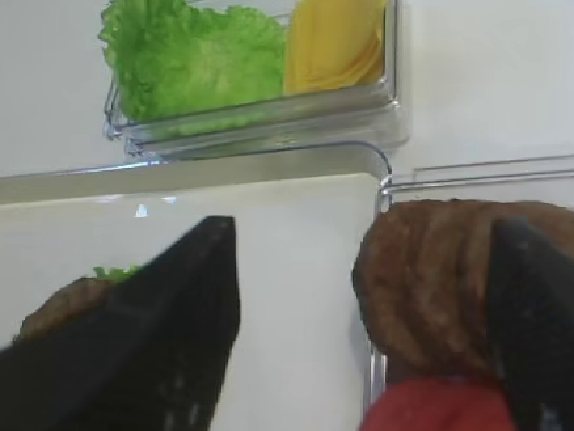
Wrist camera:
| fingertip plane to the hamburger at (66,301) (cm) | 21.6 |
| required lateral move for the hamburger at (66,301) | left |
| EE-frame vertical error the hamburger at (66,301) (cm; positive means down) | 16.8 |
